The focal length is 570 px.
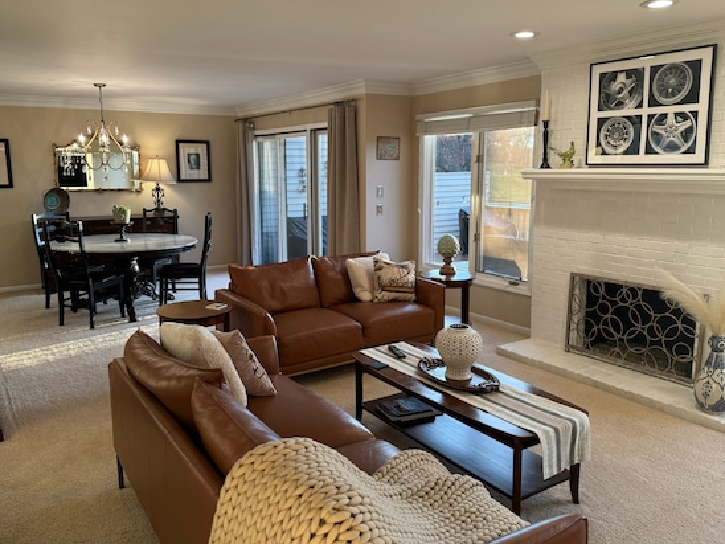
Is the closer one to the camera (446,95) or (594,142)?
(594,142)

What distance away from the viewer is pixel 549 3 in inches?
124

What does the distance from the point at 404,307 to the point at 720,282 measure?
2.10 metres

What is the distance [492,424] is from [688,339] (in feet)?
7.65

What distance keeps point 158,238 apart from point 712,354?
527 centimetres

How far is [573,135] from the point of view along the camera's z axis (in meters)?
4.47

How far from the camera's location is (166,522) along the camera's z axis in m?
1.97

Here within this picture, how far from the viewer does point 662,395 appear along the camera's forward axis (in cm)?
377

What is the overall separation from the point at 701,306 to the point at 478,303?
94.4 inches

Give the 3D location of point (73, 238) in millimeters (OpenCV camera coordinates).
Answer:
(-2960, -339, 5798)

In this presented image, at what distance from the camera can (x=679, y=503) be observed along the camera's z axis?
271 cm

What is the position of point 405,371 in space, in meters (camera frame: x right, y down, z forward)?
(0.23, 0.53, 3.07)

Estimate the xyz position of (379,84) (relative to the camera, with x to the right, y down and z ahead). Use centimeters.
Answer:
(17, -195, 588)

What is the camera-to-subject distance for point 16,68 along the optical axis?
501cm

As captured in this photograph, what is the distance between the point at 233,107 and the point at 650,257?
6220 millimetres

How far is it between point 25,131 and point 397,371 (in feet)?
20.8

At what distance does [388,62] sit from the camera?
4.86m

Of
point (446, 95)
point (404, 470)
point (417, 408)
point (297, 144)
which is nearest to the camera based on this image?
point (404, 470)

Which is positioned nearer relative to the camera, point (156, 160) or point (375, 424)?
point (375, 424)

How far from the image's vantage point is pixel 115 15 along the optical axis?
3.31m

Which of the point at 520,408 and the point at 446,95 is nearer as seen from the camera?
the point at 520,408

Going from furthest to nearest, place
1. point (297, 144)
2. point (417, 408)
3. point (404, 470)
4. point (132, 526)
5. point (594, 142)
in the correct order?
point (297, 144) > point (594, 142) > point (417, 408) > point (132, 526) > point (404, 470)

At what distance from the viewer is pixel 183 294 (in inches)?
266
